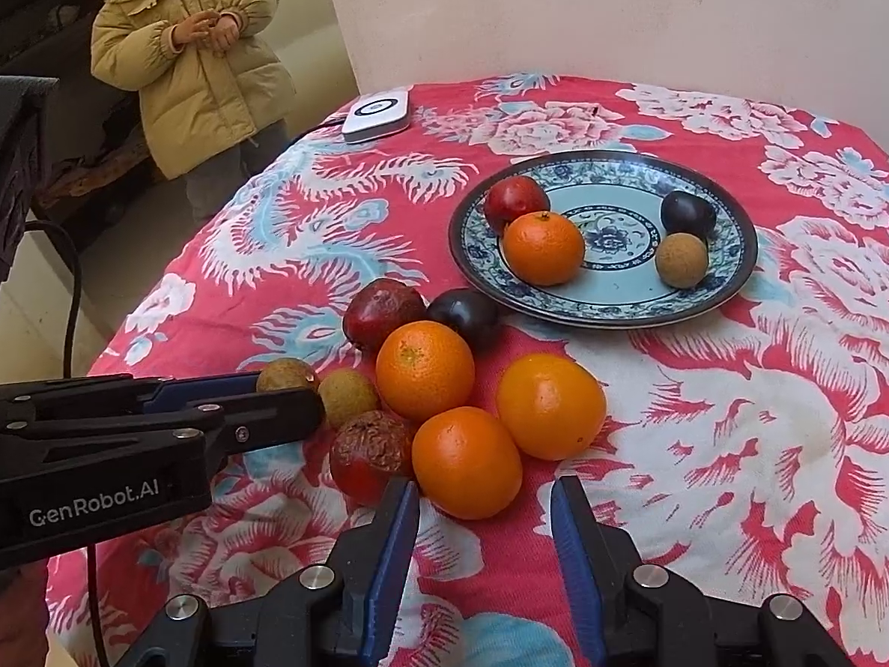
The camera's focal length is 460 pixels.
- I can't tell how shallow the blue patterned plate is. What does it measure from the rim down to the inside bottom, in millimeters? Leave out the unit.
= 12
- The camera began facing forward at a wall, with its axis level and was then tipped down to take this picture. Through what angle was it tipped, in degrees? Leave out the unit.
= 45
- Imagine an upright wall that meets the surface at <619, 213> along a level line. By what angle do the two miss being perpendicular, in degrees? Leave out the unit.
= 1
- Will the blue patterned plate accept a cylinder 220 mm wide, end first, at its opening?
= no
